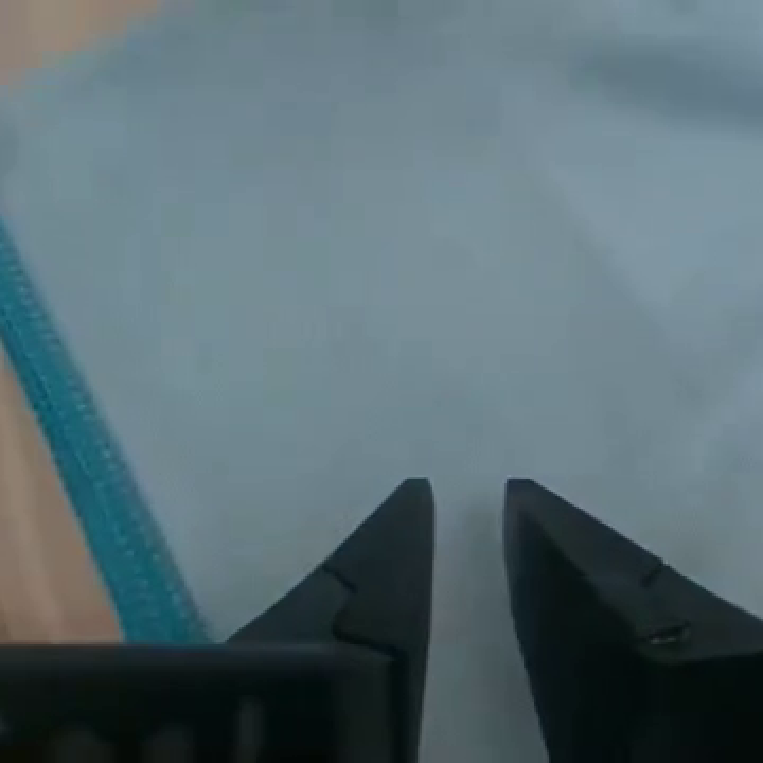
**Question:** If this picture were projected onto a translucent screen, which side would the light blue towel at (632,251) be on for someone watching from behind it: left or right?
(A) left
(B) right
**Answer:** A

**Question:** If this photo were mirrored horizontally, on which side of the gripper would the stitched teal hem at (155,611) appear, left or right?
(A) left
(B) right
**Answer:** B

